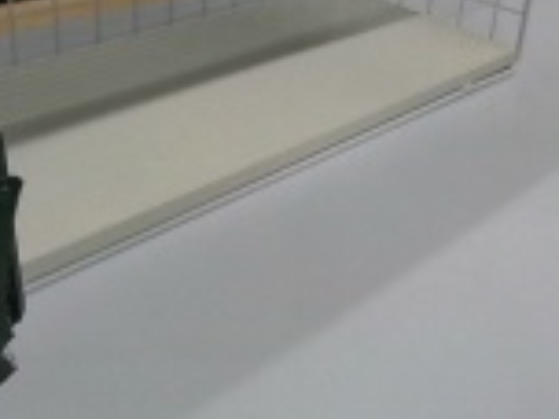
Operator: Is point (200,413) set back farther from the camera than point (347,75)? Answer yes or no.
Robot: No
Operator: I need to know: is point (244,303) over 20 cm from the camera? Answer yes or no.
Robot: Yes
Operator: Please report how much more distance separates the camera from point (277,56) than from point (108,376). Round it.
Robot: 19 cm
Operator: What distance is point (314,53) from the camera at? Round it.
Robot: 47 cm
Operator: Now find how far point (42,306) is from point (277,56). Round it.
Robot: 22 cm
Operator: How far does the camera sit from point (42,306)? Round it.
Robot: 30 cm
